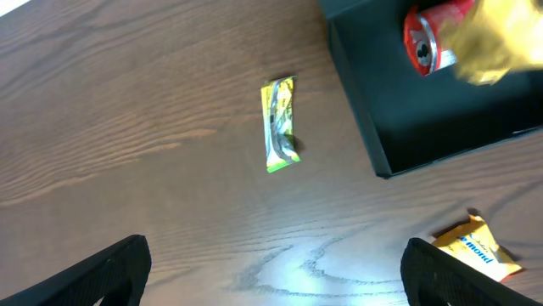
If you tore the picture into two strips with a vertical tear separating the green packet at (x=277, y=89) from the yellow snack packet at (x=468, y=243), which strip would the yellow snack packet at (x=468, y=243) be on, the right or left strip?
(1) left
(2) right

2

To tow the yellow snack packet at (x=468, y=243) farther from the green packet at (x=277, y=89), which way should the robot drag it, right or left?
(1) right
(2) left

1

